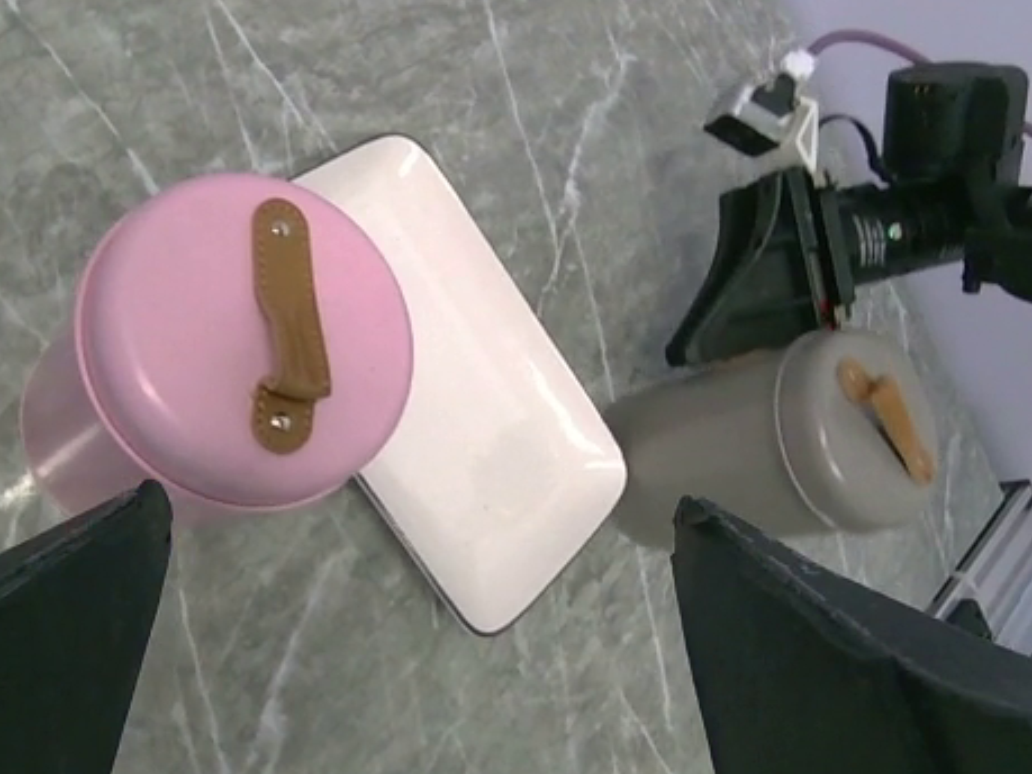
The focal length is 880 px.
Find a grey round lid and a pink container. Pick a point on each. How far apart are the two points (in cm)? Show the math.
Grey round lid: at (853, 480), depth ≈ 42.6 cm
Pink container: at (138, 392), depth ≈ 24.7 cm
Offset in the image plane ≈ 28.6 cm
Depth offset = 42.6 - 24.7 = 17.9 cm
Total distance = √(offset in the image plane² + depth offset²) = √(28.6² + 17.9²) = 33.7 cm
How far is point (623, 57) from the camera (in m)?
0.658
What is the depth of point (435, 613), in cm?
47.0
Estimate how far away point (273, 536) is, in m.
0.429
